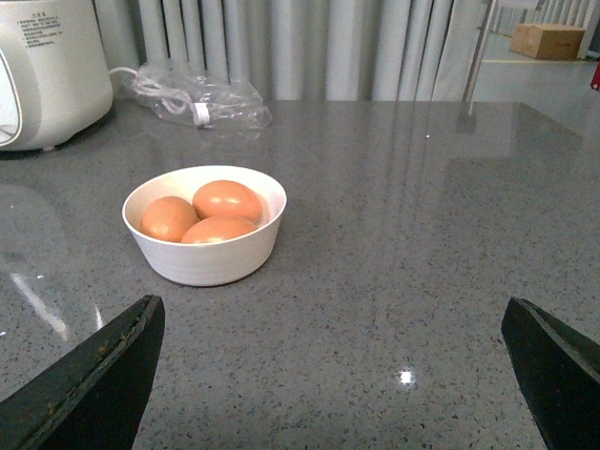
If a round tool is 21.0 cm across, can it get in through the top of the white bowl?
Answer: no
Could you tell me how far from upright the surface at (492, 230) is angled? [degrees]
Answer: 90 deg
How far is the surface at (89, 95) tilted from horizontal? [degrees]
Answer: 88 deg
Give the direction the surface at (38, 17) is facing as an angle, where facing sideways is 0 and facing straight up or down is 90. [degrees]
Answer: 3 deg
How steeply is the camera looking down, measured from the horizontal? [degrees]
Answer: 32 deg
